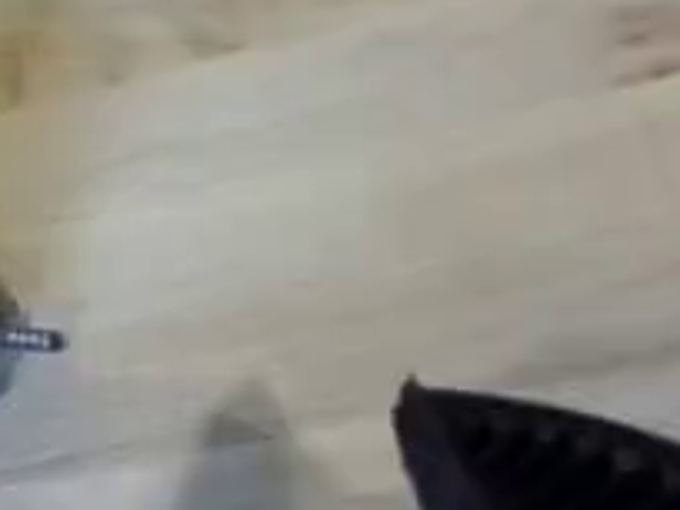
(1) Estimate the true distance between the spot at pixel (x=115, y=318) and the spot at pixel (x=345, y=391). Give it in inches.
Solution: 3.4 inches or so.
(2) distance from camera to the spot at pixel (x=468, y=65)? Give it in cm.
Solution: The camera is 44.4 centimetres from the spot at pixel (x=468, y=65).
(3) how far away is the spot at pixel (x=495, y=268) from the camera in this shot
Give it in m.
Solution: About 0.430 metres.
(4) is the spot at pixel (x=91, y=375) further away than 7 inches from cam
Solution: Yes
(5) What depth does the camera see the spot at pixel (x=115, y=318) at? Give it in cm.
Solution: Roughly 43.6 centimetres from the viewpoint.
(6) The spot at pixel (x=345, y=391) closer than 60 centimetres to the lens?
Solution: Yes
